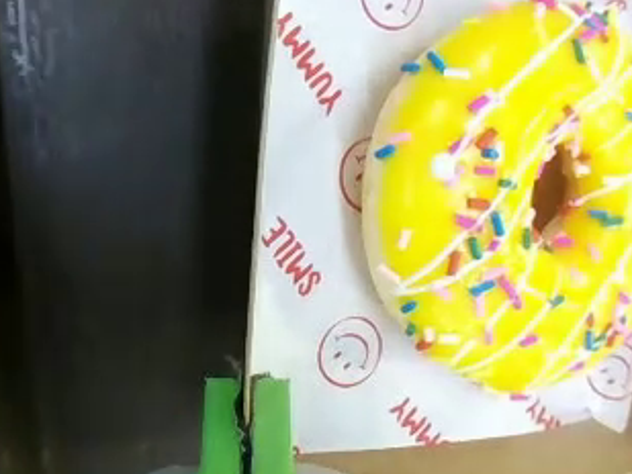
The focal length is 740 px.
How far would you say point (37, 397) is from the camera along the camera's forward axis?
0.574 ft

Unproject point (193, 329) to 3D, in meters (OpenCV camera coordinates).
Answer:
(-0.032, 0.024, 0.189)

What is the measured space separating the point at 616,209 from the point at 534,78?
4.7 cm

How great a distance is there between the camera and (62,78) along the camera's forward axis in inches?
6.43

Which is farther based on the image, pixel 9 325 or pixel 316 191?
pixel 316 191

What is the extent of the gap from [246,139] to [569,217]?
9.3cm

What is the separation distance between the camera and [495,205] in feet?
0.606

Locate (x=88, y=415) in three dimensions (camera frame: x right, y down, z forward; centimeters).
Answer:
(-5.8, 4.7, 18.2)

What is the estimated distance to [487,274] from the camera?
18.9 centimetres

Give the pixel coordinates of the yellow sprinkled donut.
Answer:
(528, 197)

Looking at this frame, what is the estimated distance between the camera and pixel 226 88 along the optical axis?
0.182 metres

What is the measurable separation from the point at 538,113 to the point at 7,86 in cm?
13.2

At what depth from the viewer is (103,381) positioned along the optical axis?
0.182m

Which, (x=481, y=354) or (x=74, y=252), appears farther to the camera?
(x=481, y=354)

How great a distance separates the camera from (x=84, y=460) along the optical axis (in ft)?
0.602

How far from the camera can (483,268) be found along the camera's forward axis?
18.8cm

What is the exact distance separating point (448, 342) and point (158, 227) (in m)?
0.081
